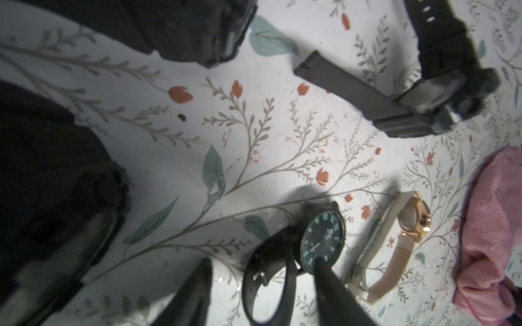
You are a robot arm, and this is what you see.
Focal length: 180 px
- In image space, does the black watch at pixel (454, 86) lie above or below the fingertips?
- Above.
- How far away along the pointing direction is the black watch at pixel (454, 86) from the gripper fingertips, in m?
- 0.050 m.
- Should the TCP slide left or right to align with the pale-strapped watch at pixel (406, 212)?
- Right.
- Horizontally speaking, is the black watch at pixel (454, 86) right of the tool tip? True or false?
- True.
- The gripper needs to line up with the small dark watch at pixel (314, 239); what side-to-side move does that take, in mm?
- Right: 33 mm.
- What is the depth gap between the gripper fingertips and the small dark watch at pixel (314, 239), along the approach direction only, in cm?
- 1.7 cm.
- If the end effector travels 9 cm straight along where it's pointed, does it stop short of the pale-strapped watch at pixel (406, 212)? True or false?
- False.
